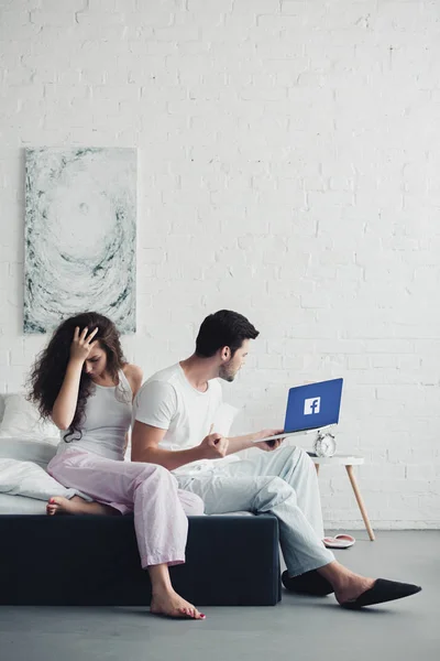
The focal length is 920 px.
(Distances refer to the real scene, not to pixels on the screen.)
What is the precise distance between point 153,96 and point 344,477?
249 centimetres

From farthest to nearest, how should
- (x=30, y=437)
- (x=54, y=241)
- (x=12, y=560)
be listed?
(x=54, y=241), (x=30, y=437), (x=12, y=560)

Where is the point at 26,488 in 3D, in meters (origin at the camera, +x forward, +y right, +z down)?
(3.08, -0.65, 0.53)

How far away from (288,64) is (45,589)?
3550mm

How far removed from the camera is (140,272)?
5.32 meters

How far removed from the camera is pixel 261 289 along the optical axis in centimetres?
536

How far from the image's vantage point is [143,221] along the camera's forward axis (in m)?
5.34

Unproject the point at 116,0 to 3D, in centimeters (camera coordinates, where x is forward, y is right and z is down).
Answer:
(539, -61, -194)

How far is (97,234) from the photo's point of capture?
17.3 feet

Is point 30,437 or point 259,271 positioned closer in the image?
point 30,437

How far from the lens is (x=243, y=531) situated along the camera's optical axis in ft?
9.93

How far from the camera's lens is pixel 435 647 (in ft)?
8.49

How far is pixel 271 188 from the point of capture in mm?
5387

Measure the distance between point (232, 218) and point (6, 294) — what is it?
1.38m

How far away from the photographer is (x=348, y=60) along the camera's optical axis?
545 cm

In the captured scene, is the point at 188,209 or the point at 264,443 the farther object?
the point at 188,209

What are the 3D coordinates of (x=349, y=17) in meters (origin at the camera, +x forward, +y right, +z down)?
(5.45, 0.77, -1.86)

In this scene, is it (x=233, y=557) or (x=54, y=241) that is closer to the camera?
(x=233, y=557)

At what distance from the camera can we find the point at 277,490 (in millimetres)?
3133

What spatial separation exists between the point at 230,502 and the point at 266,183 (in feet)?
8.71

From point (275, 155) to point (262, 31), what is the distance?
2.44 ft

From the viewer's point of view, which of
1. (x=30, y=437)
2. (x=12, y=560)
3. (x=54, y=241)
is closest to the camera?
(x=12, y=560)

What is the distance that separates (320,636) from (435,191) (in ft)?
11.1
